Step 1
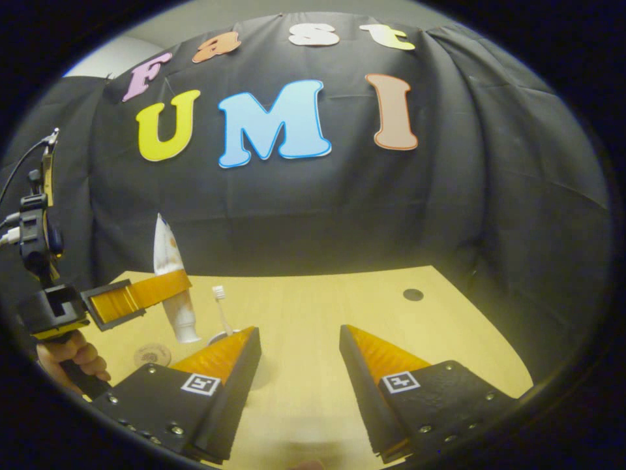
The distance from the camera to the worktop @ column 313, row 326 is 37.9 centimeters.
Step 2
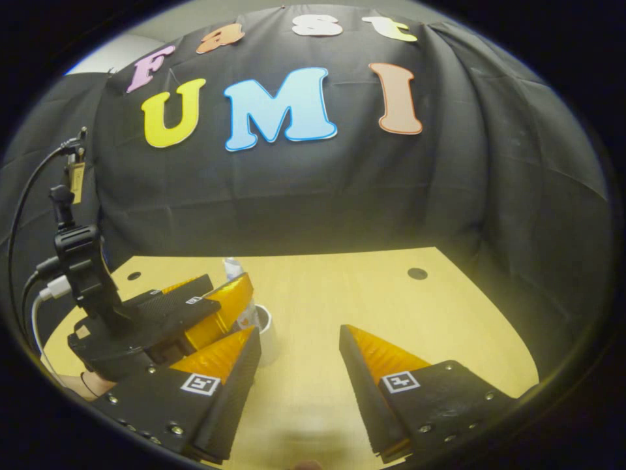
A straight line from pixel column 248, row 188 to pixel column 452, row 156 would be 67.8 centimeters long.
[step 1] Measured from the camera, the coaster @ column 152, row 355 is 24.5 centimeters away.
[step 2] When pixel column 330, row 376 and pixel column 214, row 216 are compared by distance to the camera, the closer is pixel column 330, row 376.
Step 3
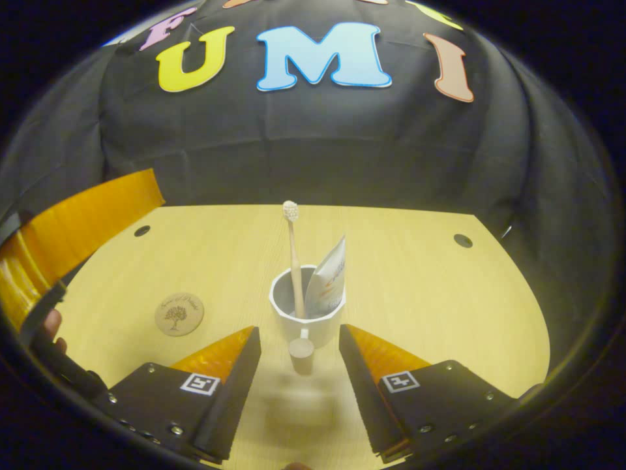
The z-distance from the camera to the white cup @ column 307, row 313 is 20.2 centimeters.
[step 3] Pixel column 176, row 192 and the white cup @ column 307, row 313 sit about 70.4 centimeters from each other.
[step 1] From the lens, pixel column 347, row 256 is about 65.1 centimeters away.
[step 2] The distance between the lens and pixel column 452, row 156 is 52.8 centimeters.
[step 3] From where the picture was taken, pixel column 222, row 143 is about 53.0 centimeters away.
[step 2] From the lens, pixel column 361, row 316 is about 35.5 centimeters away.
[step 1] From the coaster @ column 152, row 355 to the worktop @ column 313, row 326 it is 34.4 centimeters.
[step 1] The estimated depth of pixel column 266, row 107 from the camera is 52.9 centimeters.
